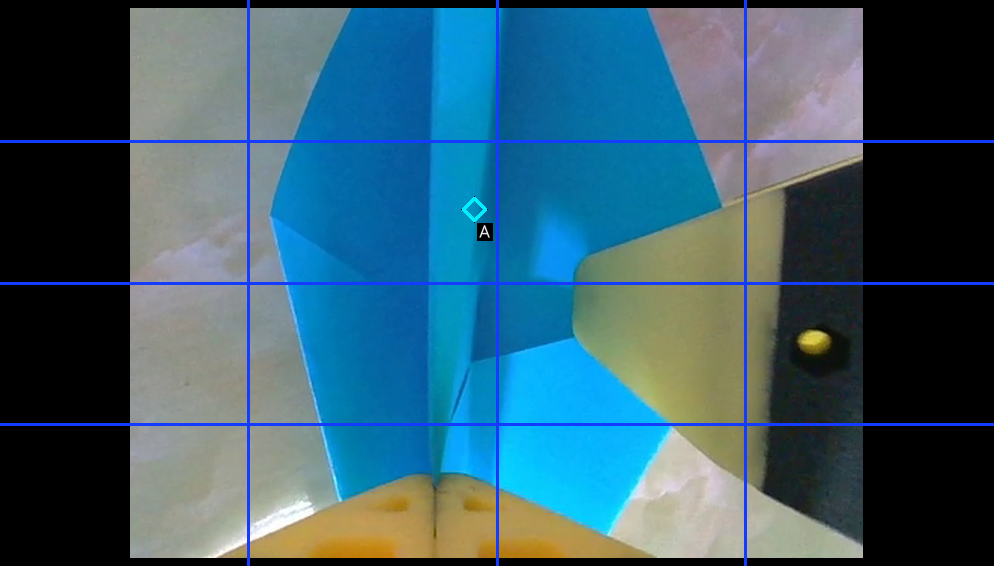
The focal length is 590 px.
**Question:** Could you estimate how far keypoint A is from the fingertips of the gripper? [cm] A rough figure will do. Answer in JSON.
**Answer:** {"answer_cm": 4}

